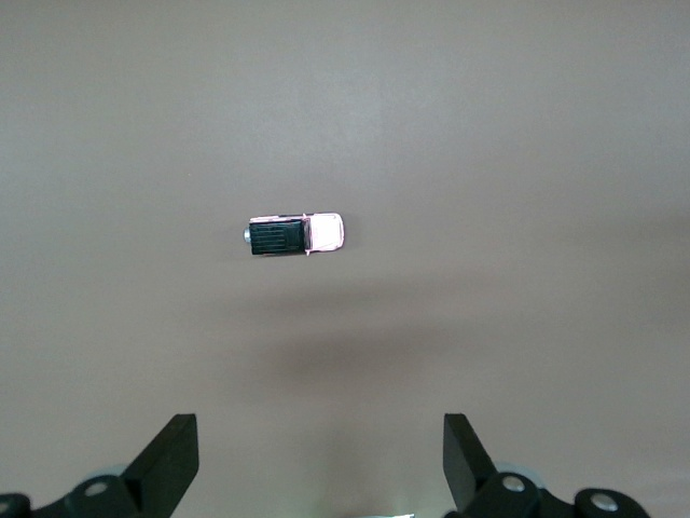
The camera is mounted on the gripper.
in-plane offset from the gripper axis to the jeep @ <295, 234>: Left 59 millimeters / up 66 millimeters.
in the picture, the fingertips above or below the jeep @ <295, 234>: Below.
